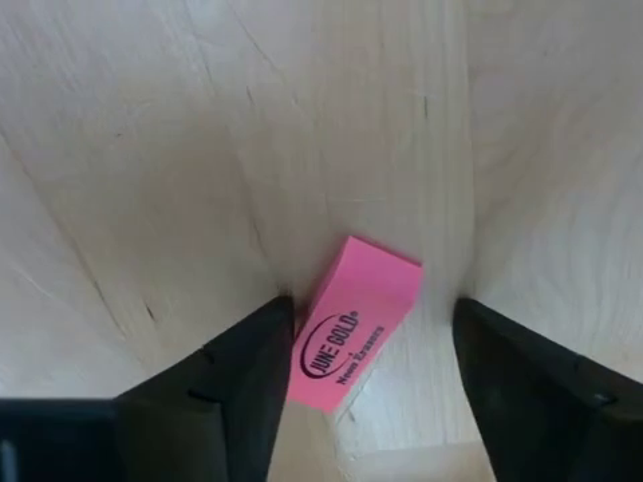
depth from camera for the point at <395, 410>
Approx. 12.5cm.
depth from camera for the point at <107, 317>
Approx. 11.9cm.
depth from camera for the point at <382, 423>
Approx. 12.9cm.
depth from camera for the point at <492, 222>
Approx. 9.2cm.
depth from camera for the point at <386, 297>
Approx. 9.8cm.
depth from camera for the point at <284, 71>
Approx. 8.1cm.
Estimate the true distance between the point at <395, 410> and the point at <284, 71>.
Approx. 9.7cm.
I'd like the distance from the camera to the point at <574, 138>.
Approx. 8.1cm.
